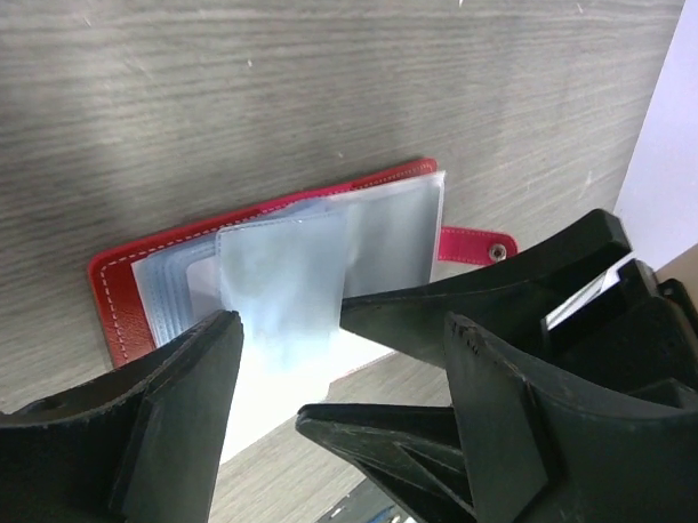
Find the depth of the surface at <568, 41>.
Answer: ~28.3 cm.
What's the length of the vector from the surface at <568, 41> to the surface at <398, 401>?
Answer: ~25.8 cm.
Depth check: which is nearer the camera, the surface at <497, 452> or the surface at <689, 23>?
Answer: The surface at <497, 452>.
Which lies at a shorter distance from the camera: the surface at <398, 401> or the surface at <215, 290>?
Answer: The surface at <215, 290>.
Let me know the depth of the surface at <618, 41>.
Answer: ~34.0 cm.
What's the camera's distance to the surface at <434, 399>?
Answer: ~34.6 cm.
